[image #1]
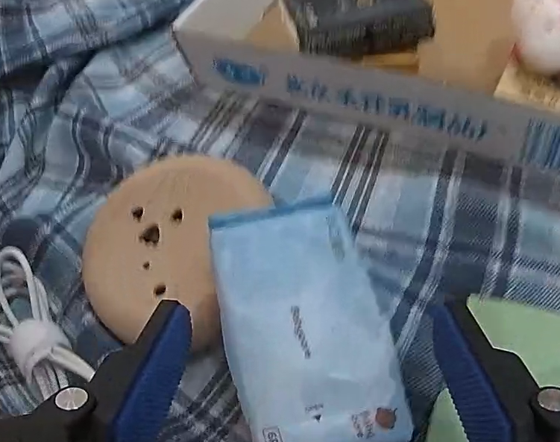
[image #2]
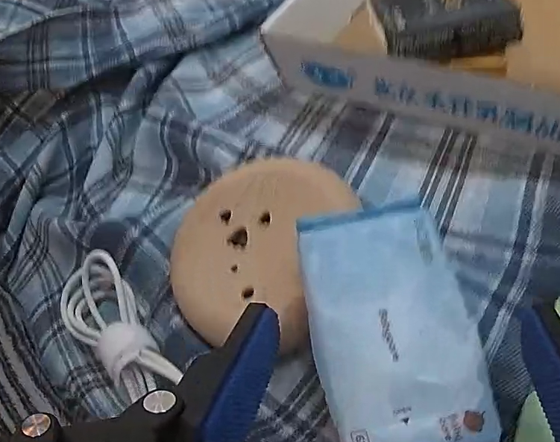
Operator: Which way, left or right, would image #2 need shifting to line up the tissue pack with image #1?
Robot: Left
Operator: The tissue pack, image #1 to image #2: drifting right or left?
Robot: Right
